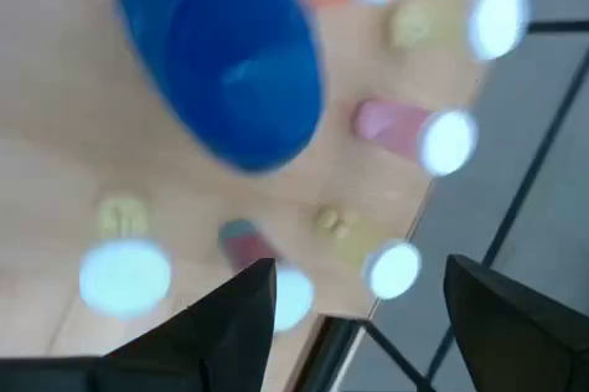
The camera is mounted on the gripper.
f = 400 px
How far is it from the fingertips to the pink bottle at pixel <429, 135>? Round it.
about 0.07 meters
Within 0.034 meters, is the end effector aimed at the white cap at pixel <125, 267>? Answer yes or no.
no
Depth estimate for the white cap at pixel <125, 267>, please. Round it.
about 0.12 meters
